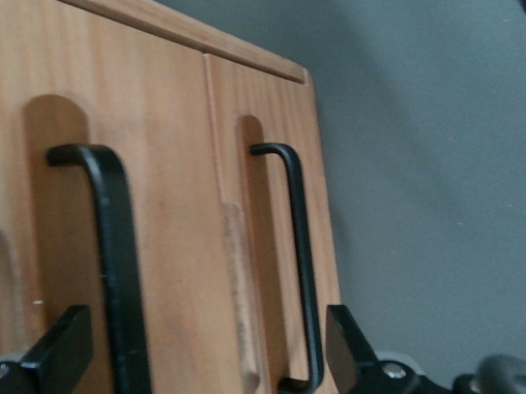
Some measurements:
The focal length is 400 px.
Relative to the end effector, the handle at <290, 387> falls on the right.
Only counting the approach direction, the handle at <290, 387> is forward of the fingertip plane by 83 millimetres.
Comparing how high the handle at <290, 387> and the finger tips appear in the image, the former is lower.
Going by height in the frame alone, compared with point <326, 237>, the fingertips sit lower.
